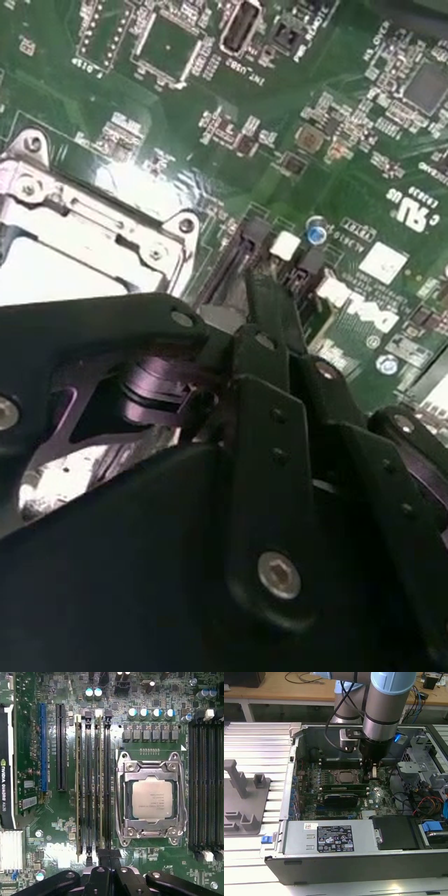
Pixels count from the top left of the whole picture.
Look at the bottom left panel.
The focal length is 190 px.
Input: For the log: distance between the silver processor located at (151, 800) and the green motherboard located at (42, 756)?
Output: 122mm
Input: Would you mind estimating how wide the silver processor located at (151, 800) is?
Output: 44mm
